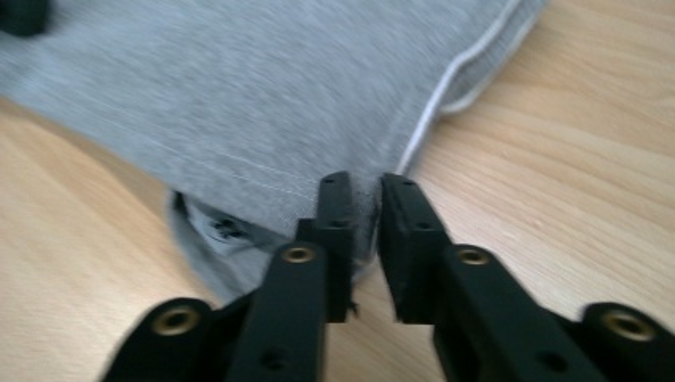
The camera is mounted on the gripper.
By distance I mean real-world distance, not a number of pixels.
[request] So how far is the point at column 384, row 250 from the point at column 647, row 61? Round it. Answer in a sentence.
[reply] The straight-line distance between the point at column 384, row 250 and the point at column 647, row 61 is 19 centimeters.
[request] What is the distance between the point at column 24, row 194 and the point at column 292, row 94, measured point to point? Round it. Answer in a sentence.
[reply] Measured point to point, the point at column 24, row 194 and the point at column 292, row 94 are 12 centimeters apart.
[request] Depth check: is the point at column 308, row 93 in front of the point at column 384, row 250 from the camera's point of view? True or false?
[reply] false
